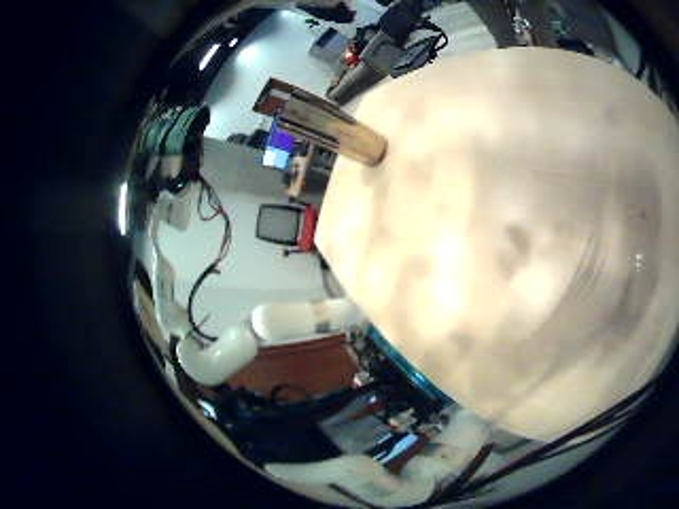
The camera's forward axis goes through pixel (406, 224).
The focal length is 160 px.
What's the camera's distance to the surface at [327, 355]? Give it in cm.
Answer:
120.8cm
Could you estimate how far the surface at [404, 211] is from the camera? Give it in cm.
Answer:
30.5cm
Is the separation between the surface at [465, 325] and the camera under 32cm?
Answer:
yes
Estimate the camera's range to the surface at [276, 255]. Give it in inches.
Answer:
69.1in
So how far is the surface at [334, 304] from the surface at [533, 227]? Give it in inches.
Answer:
19.6in
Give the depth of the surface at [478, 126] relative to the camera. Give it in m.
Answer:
0.223m
